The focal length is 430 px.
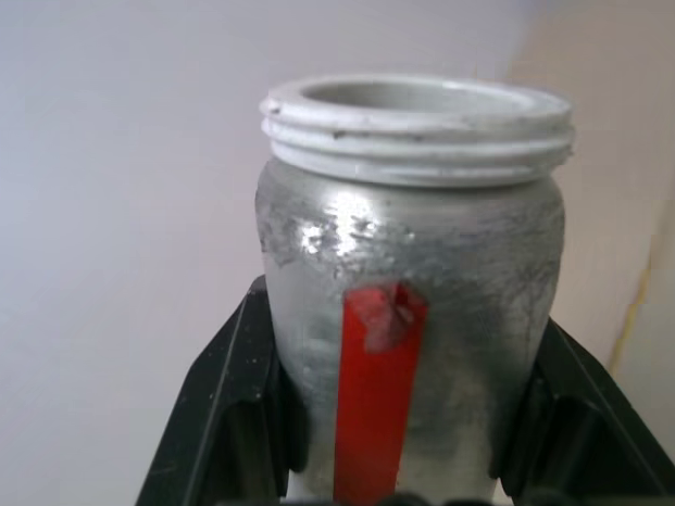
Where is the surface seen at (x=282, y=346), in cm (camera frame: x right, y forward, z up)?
(-0.8, 6.4, -1.4)

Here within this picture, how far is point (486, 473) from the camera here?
0.069 m

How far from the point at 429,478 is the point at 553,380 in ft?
0.078

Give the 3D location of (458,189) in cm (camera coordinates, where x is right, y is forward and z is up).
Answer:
(1.5, 5.4, 0.8)

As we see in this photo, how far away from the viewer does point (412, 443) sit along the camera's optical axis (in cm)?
6.1

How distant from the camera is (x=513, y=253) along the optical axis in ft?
0.179

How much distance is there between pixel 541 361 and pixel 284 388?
4.1 cm

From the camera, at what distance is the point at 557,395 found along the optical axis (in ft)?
0.200

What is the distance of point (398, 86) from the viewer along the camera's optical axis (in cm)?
7.2

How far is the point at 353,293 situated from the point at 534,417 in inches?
1.38

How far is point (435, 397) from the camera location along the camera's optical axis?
0.058 m

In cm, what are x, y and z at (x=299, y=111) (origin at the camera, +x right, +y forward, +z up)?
(-0.5, 5.5, 1.8)

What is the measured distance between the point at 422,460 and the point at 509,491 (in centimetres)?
2.1

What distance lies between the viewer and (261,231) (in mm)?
63

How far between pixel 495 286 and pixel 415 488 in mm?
34

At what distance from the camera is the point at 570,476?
63mm

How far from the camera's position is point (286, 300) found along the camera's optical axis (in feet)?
0.197
